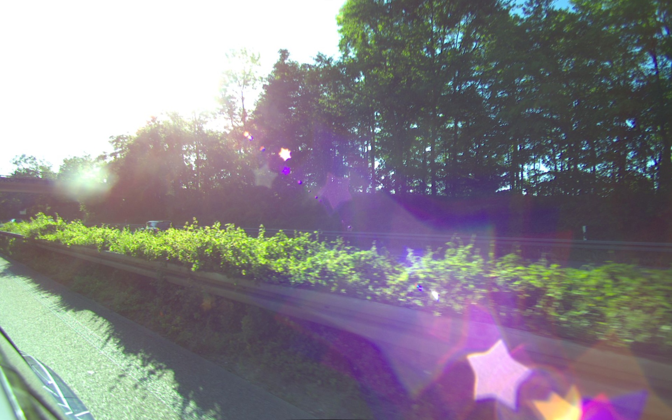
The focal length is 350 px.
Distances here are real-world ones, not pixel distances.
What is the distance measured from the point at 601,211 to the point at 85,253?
64.8 ft

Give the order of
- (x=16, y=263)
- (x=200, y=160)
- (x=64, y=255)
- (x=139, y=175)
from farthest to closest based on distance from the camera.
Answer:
(x=200, y=160)
(x=139, y=175)
(x=16, y=263)
(x=64, y=255)

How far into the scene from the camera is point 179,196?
143 ft

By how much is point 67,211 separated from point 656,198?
90136 millimetres

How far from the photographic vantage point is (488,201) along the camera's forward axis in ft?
69.8

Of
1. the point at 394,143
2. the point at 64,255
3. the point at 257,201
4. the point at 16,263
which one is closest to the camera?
the point at 64,255

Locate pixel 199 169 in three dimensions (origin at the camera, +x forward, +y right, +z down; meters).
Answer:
(40.42, -15.22, -4.41)

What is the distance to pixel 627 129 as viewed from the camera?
13356 millimetres

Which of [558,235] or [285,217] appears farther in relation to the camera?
[285,217]

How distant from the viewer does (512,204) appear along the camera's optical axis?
18.3 m

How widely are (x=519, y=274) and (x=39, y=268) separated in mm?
13443

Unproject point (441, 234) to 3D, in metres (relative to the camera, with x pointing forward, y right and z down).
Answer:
(20.50, 6.49, 1.45)

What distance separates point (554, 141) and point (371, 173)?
10627mm

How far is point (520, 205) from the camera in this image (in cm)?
1816

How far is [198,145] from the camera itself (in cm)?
4491

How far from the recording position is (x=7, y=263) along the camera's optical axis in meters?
11.6

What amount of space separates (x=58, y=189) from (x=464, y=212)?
50.2 m

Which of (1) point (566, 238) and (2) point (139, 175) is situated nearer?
(1) point (566, 238)

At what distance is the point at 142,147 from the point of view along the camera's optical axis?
4282 cm

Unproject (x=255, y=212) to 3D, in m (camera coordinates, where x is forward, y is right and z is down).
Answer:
(33.19, -7.19, 0.39)

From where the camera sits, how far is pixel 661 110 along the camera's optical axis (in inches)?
537

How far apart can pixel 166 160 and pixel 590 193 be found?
134ft

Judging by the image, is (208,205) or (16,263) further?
(208,205)
